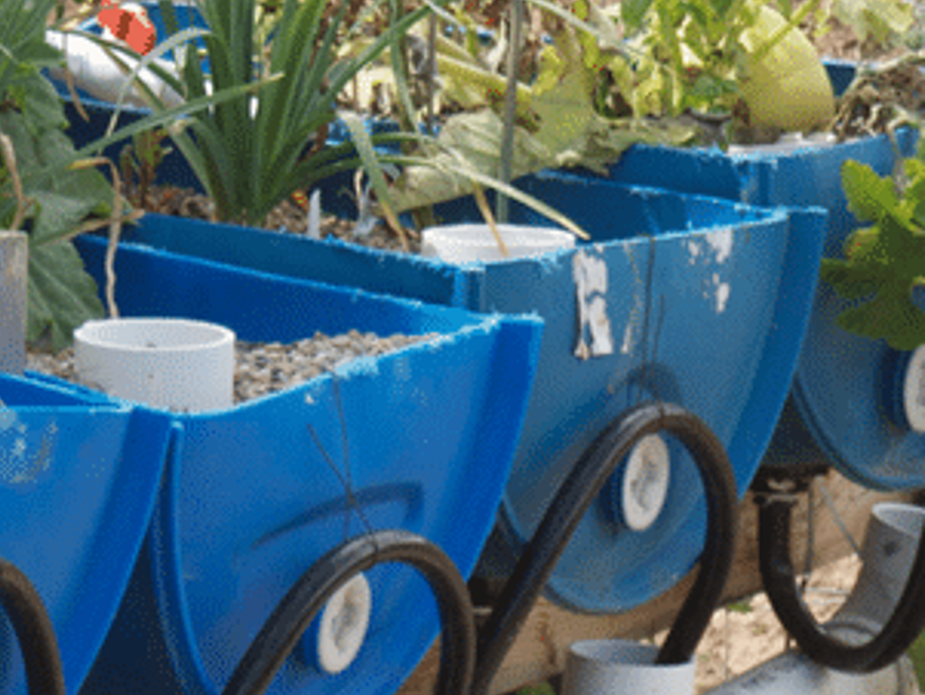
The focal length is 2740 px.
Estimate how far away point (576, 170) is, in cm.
334.6
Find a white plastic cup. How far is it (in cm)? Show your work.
Location: (158, 361)
Endpoints: (75, 349), (232, 373)
Span in the image = √((232 - 75)² + (373 - 349)²) = 159 px
Actual span ≈ 14.3 cm
Distance = focal length × actual span / span in the image = 2740 × 14.3 / 159 = 246.4 cm
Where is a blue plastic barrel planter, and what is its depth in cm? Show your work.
Location: (600, 352)
Endpoints: (145, 216), (779, 407)
Span in the image = √((779 - 145)² + (407 - 216)²) = 662 px
Actual span ≈ 68.8 cm
Distance = focal length × actual span / span in the image = 2740 × 68.8 / 662 = 284.8 cm
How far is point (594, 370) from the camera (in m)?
2.747
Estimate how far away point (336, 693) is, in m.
2.548
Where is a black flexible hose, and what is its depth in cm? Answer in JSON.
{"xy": [573, 518], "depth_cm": 268.6}
